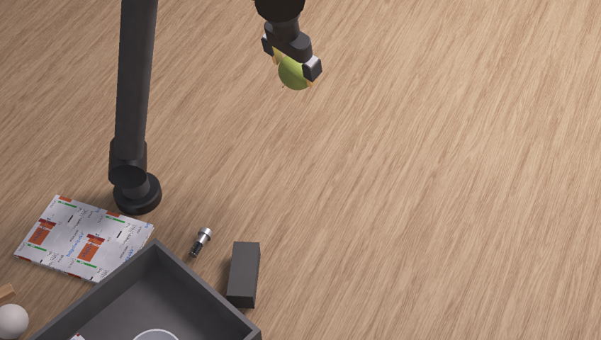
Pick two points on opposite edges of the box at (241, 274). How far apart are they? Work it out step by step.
Physical size ≈ 5.6 cm
Edges: (229, 273), (257, 276)
Apparent size = √((257 − 229)² + (276 − 273)²) = 28 px
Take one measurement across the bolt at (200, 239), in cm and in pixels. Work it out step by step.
Physical size ≈ 6.8 cm
Edges: (190, 256), (208, 229)
Apparent size = √((208 − 190)² + (256 − 229)²) = 32 px
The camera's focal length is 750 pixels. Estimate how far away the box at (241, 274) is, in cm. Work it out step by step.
Depth = focal length × physical size ÷ apparent size = 750 × 5.6 ÷ 28 = 150.0 cm
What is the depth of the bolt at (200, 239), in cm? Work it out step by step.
Depth = focal length × physical size ÷ apparent size = 750 × 6.8 ÷ 32 = 159.4 cm
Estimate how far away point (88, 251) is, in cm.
155.8
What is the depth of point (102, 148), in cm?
175.2
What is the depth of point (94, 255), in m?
1.552
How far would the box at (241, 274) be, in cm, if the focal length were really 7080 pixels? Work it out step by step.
Depth = focal length × physical size ÷ apparent size = 7080 × 5.6 ÷ 28 = 1416.0 cm
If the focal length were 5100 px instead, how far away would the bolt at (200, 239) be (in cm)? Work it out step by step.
Depth = focal length × physical size ÷ apparent size = 5100 × 6.8 ÷ 32 = 1083.8 cm
